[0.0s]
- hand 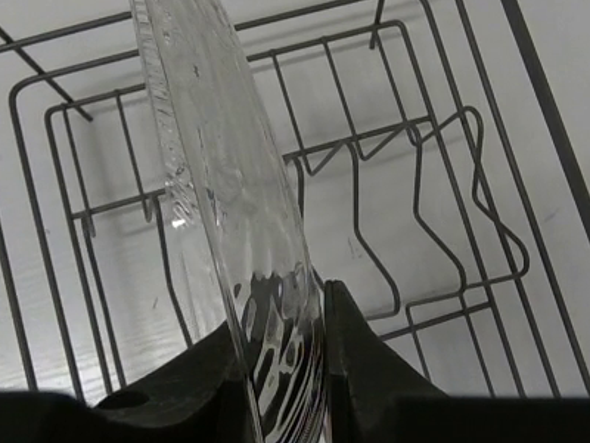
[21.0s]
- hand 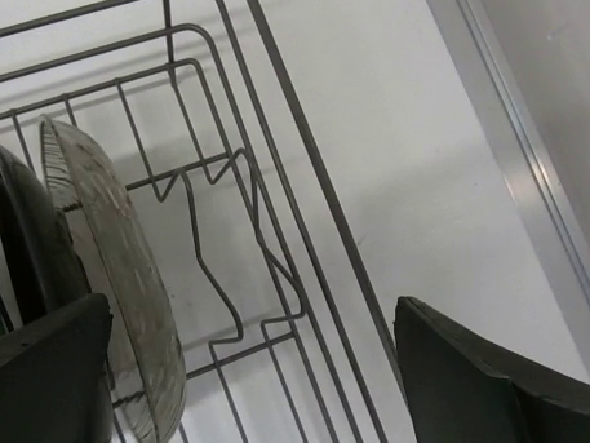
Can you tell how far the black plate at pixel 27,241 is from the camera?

0.159 m

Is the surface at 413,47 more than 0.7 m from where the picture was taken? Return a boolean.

false

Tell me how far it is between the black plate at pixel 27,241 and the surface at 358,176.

0.212 m

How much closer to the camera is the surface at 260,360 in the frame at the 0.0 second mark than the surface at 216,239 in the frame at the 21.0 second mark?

0.197 m

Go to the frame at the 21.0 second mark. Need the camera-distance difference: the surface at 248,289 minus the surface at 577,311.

-0.049 m

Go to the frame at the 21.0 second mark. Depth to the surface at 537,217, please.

0.357 m

